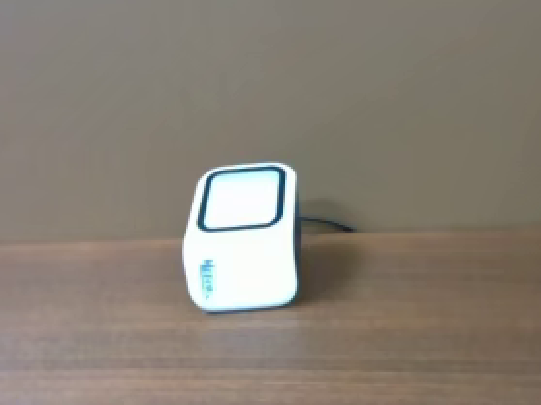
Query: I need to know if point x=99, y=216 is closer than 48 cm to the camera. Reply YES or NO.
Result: NO
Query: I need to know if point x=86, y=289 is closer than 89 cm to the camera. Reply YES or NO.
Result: YES
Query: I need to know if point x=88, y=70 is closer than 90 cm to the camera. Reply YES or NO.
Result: YES
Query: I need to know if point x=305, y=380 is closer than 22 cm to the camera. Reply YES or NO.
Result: NO
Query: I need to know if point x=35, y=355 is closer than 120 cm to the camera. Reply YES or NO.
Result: YES
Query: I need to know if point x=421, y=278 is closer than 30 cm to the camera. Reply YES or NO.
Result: NO
